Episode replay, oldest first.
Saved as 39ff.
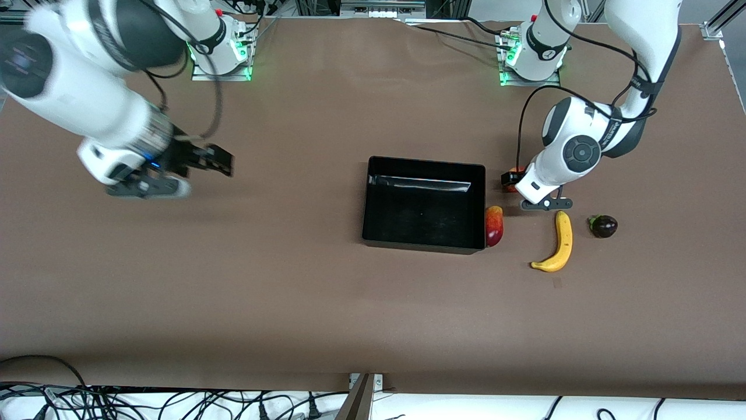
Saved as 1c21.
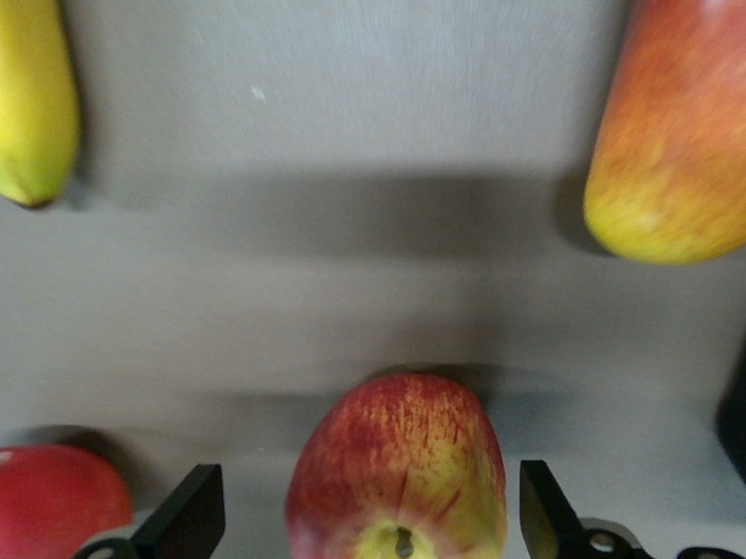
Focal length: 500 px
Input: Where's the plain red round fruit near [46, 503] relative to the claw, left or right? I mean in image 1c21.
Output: Left
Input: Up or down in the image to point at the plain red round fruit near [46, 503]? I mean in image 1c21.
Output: Down
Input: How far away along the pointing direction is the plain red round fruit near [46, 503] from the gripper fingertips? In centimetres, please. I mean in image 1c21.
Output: 1 cm
